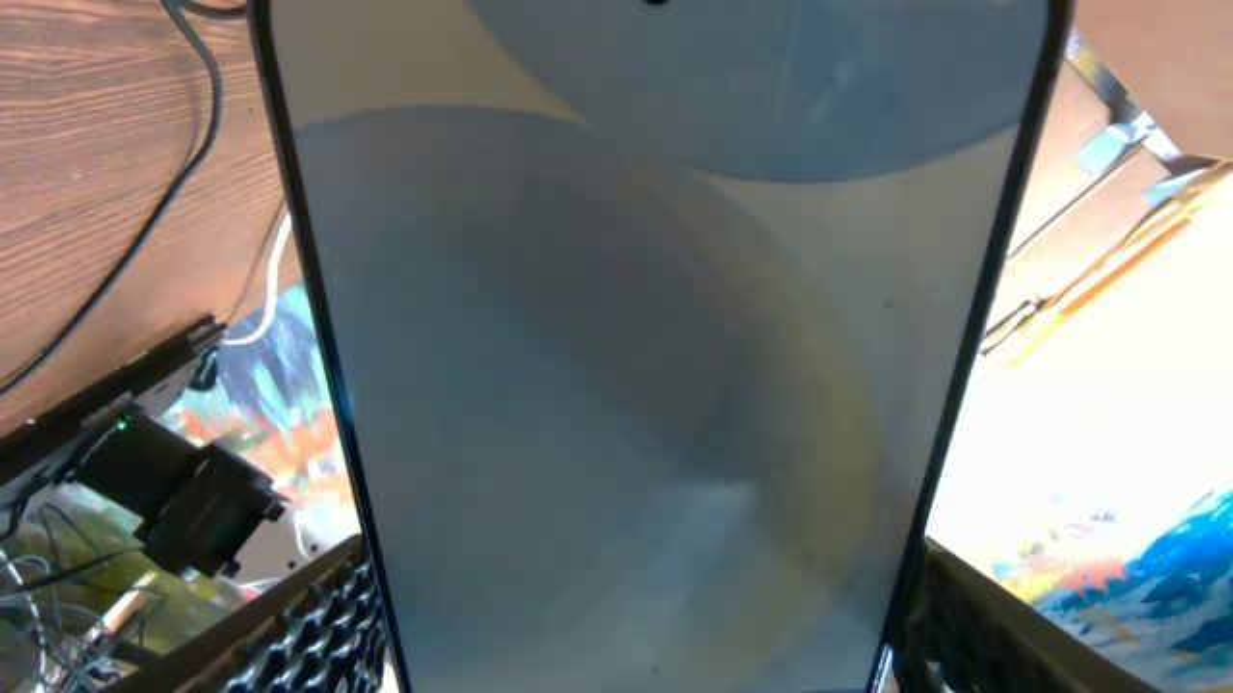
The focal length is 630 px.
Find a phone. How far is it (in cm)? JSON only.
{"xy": [655, 347], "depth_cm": 7.4}
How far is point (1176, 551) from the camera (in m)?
1.077
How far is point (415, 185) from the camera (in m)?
0.068
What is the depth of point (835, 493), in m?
0.080
